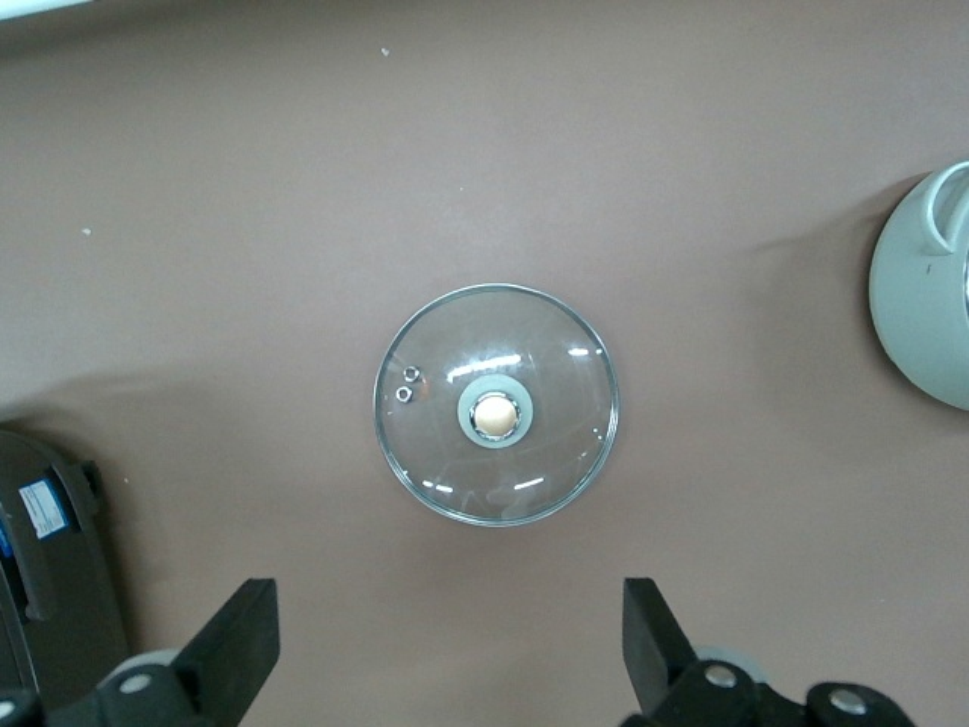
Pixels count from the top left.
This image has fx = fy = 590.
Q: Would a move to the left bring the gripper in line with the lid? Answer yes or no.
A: No
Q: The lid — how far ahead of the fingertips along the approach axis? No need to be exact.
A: Roughly 39 cm.
